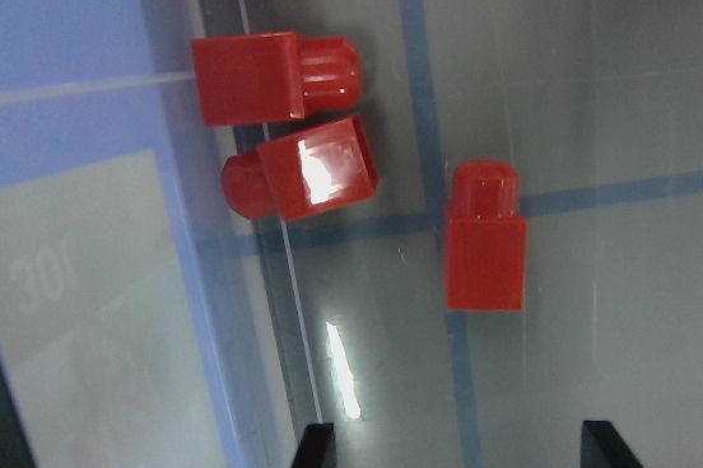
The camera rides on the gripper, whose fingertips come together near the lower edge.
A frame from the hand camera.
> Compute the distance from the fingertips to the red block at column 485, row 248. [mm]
88
